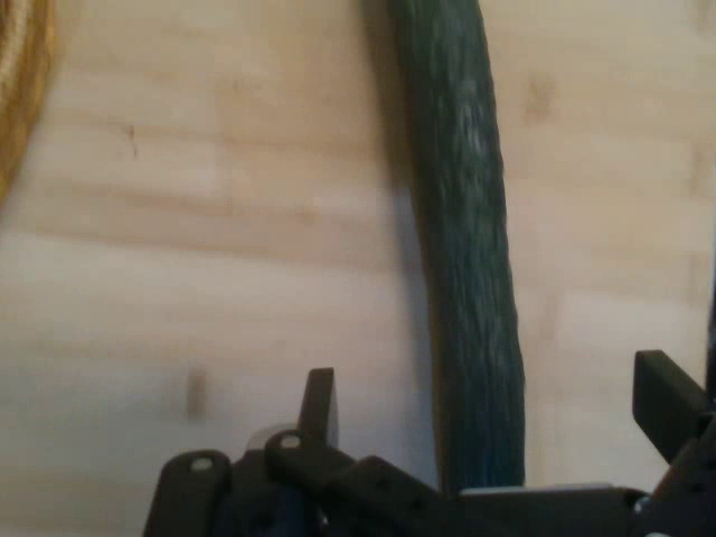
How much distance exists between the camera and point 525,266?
29.2 centimetres

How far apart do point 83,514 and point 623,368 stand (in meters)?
0.231

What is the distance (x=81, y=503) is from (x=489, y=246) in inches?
7.43

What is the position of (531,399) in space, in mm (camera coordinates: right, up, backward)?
(74, -56, -289)

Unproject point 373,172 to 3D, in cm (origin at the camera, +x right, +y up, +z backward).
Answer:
(0.6, 4.0, -28.4)

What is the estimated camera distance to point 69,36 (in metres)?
0.275

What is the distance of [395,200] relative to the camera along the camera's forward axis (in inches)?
11.20

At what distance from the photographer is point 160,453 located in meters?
0.272

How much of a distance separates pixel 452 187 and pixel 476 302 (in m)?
0.044

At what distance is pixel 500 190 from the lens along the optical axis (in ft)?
0.847

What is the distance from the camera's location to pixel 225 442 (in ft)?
0.900

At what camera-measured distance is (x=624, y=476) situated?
0.293m

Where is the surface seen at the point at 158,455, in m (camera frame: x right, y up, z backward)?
(-0.080, -0.075, -0.272)

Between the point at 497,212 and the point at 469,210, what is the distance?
0.012m

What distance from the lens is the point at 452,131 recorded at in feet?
0.831

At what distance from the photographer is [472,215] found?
25.2cm

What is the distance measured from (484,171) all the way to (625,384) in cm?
11.7

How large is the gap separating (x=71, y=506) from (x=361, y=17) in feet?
0.759
